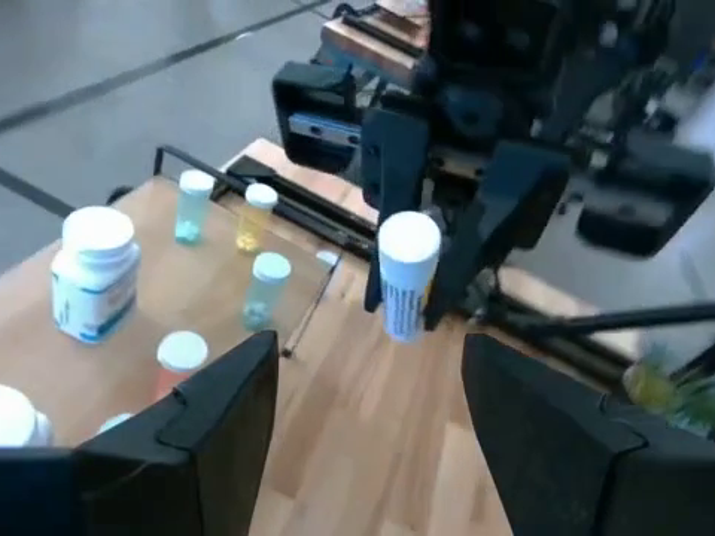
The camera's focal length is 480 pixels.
Tell me the distance from the viewpoint to the spot at pixel (51, 338).
=> It's about 30.9 cm away.
I'm trying to figure out how much farther back the spot at pixel (385, 405) is than the spot at pixel (191, 282). Any idea?
=> My estimate is 16.8 cm.
Give me the range from the camera to the spot at pixel (429, 347).
=> Estimated at 65.5 cm.
does the spot at pixel (286, 84) exceed 12 cm in distance from the camera
Write 1 for yes and 0 for no.
=> 1
Estimate the distance between the camera and the spot at pixel (262, 106).
=> Somewhere near 275.0 cm.
Under 10 cm from the camera, the spot at pixel (163, 429)? Write 1 for yes and 0 for no.
=> 1
How far is it from the spot at pixel (51, 338) over to the spot at pixel (163, 429)?
=> It's about 30.6 cm.
